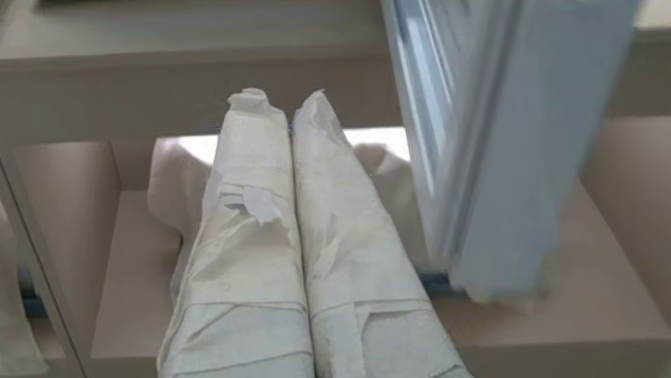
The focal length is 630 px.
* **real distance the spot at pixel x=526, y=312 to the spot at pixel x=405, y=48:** 63.1 centimetres
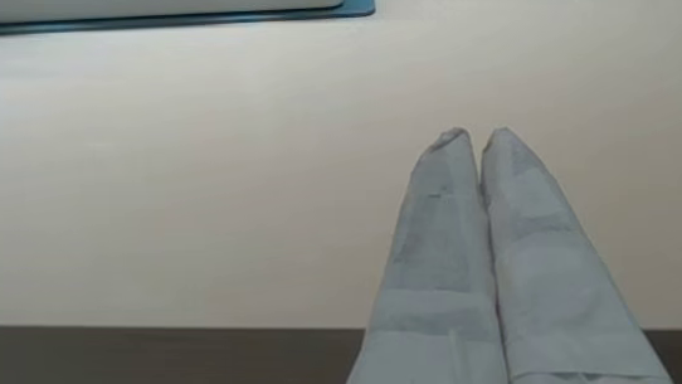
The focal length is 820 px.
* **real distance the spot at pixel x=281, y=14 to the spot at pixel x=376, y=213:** 23.8 centimetres
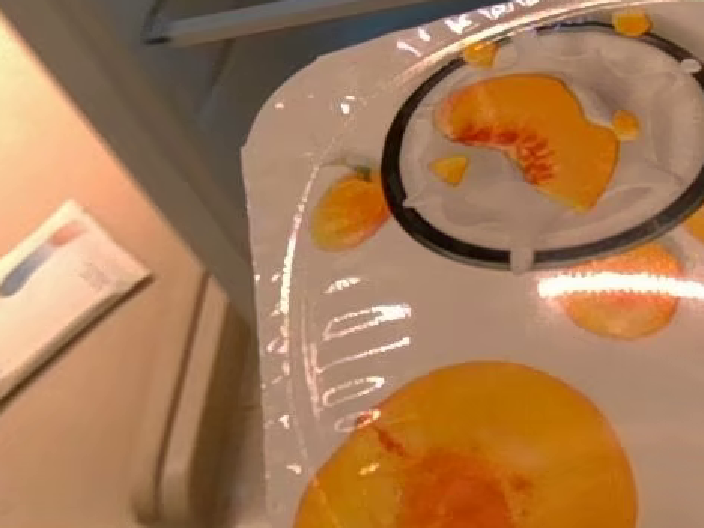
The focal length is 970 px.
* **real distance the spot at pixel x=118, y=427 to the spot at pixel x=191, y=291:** 8.9 centimetres
